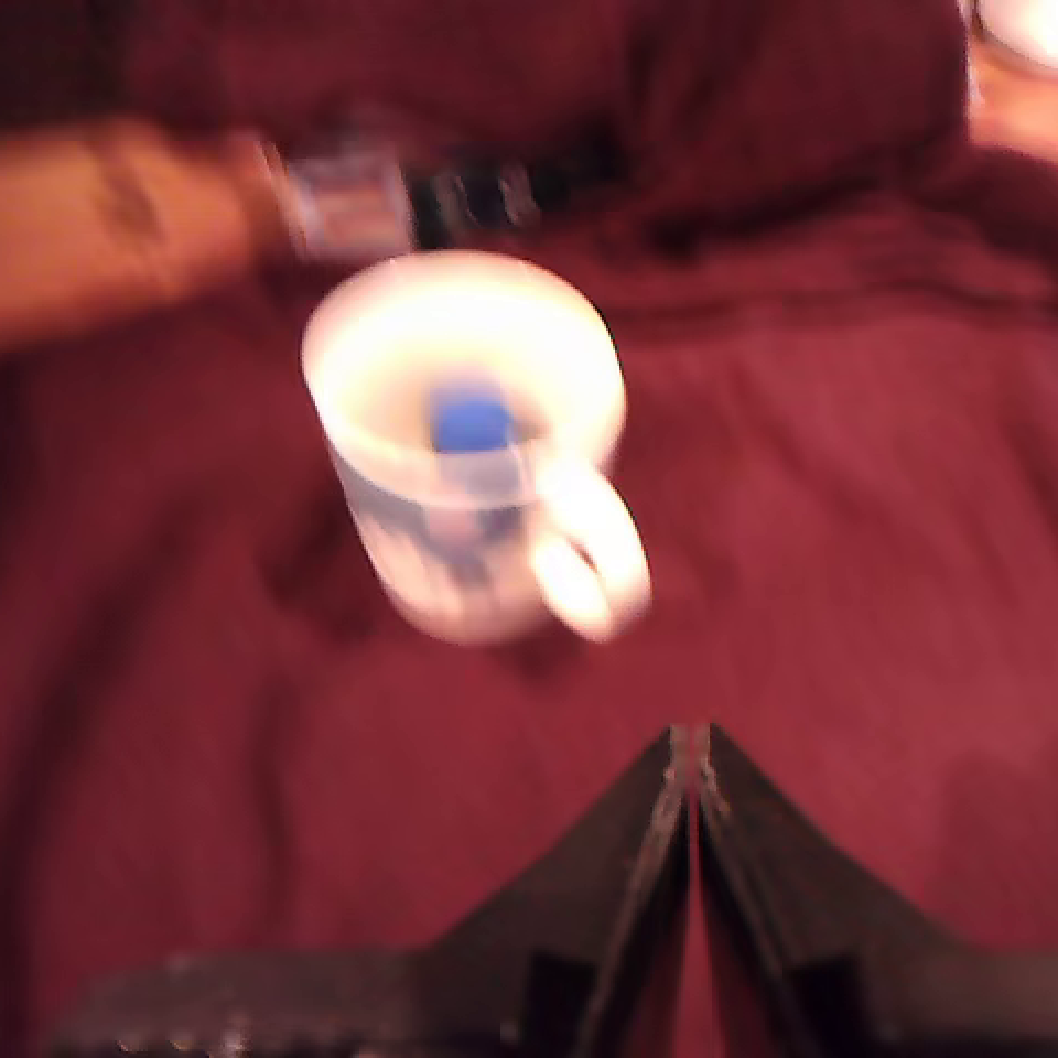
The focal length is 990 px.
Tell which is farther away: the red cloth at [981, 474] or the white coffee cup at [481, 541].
the red cloth
